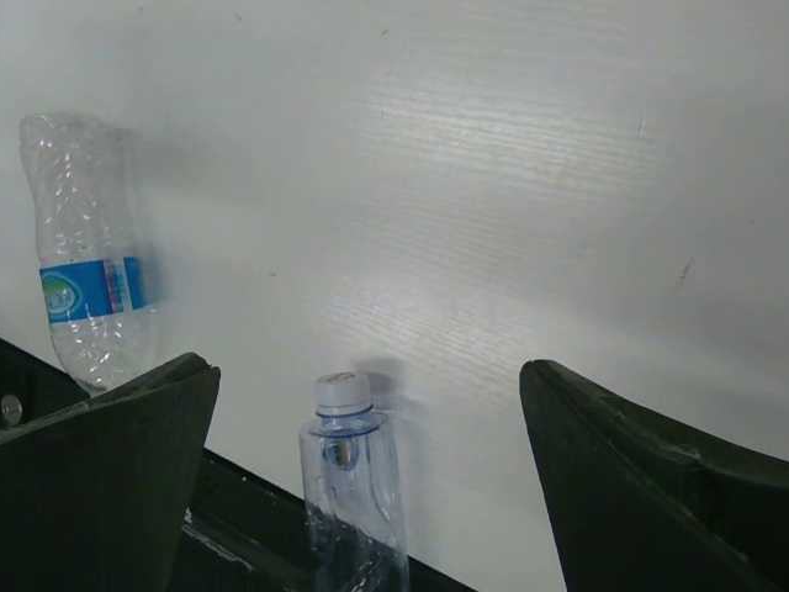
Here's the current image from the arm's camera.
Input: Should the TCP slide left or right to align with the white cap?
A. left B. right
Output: A.
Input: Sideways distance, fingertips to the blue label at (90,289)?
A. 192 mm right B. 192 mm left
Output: B.
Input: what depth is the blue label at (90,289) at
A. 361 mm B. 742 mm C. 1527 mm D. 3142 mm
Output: A.
